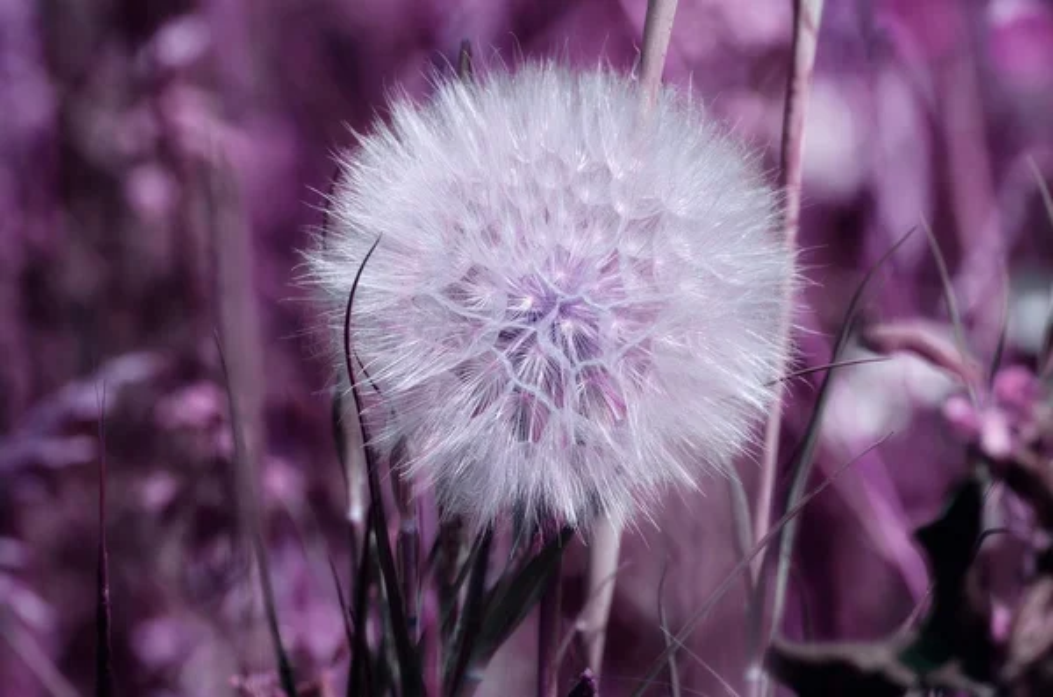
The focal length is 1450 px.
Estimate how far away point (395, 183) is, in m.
0.208
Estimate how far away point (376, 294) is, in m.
0.204
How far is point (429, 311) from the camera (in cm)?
20.5
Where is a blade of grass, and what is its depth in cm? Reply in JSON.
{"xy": [813, 441], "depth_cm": 20.9}
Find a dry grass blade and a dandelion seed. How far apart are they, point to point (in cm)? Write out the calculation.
Dry grass blade: at (379, 518), depth ≈ 19.3 cm
Dandelion seed: at (558, 292), depth ≈ 20.2 cm
Offset in the image plane ≈ 3.9 cm
Depth offset = 20.2 - 19.3 = 0.9 cm
Straight-line distance = √(offset in the image plane² + depth offset²) = √(3.9² + 0.9²) = 4.0 cm
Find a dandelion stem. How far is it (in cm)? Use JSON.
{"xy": [599, 592], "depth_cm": 22.4}
